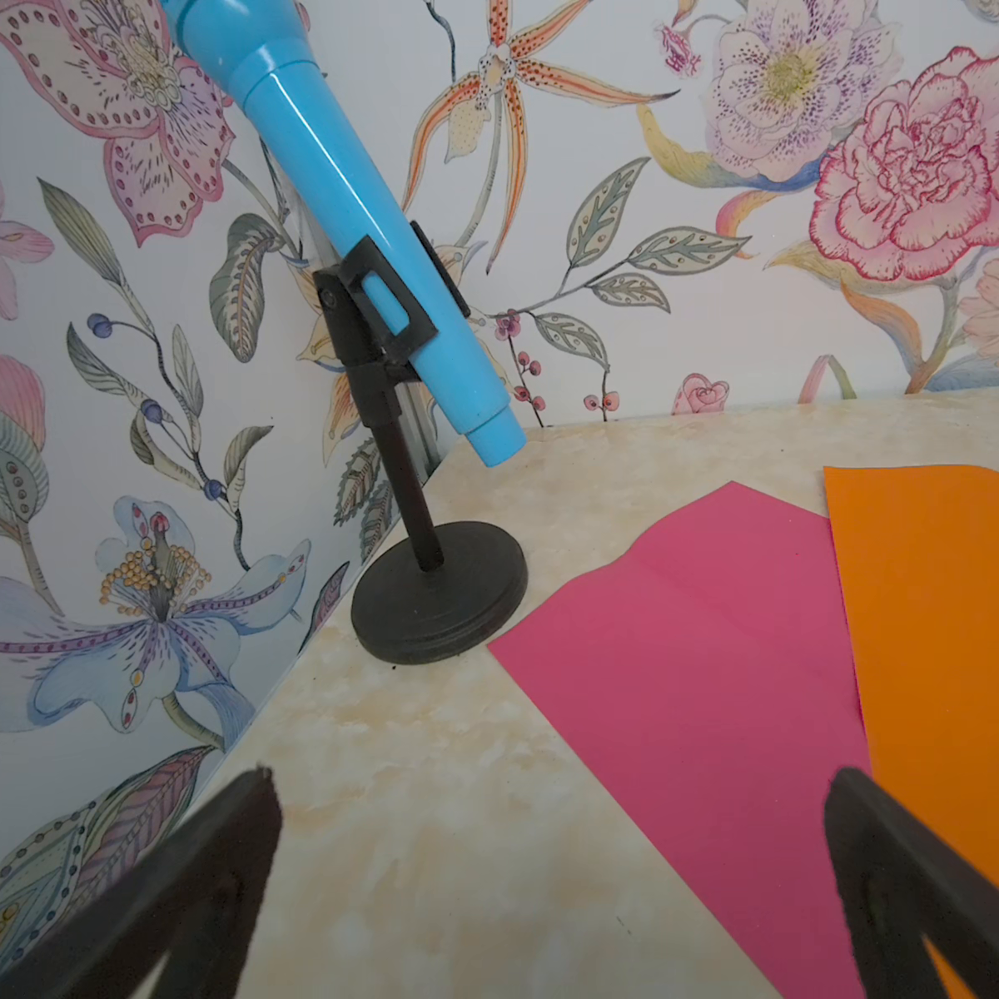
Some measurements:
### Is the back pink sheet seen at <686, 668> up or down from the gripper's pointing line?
Down

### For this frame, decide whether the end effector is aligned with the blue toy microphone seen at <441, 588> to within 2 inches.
No

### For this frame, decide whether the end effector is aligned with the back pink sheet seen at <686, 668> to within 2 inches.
No

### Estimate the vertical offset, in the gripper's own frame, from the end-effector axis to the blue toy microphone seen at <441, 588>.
Down 11 centimeters

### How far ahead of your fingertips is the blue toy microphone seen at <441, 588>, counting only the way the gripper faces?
21 centimeters

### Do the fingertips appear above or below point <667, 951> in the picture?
Above

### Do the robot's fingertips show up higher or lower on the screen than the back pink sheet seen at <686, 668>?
Lower

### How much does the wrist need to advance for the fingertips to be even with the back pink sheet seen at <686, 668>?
14 centimeters

